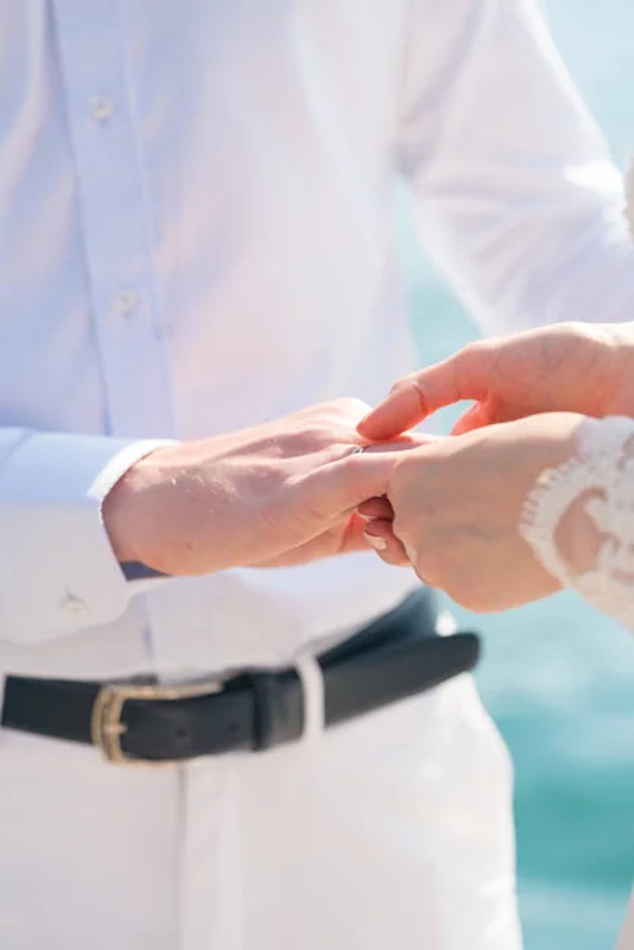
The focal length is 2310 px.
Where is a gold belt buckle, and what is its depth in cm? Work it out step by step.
Pixel: (114, 710)
Edges: (92, 738), (216, 680)
Apparent size = √((216 - 92)² + (738 - 680)²) = 137 px
Real size ≈ 5.5 cm
Distance = focal length × real size / apparent size = 2310 × 5.5 / 137 = 92.7 cm
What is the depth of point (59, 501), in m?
0.871
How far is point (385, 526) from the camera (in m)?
0.852
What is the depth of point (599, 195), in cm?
101.0
